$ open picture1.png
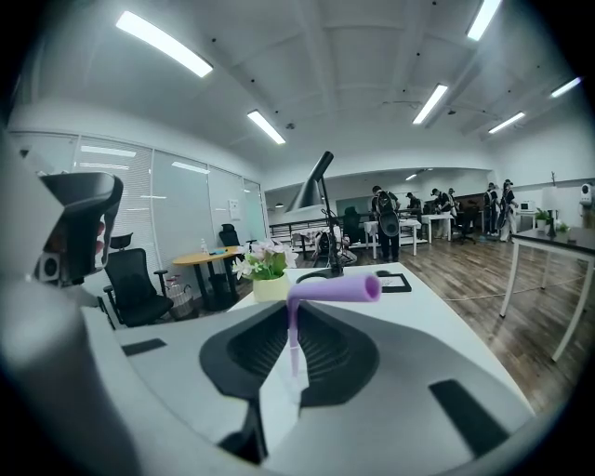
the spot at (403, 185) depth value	15.2 feet.
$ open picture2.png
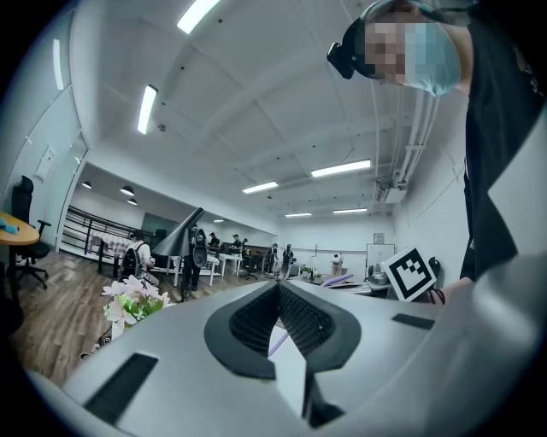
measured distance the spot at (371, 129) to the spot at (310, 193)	9.5 feet.
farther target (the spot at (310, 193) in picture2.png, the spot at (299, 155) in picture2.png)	The spot at (310, 193) in picture2.png.
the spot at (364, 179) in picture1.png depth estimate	16.7 feet.
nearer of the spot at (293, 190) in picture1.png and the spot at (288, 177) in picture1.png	The spot at (288, 177) in picture1.png.
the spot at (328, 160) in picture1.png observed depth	1.7 feet.
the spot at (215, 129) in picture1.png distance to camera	8.2 feet.
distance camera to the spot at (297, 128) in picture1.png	10.8 feet.
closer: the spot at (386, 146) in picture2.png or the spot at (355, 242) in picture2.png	The spot at (386, 146) in picture2.png.
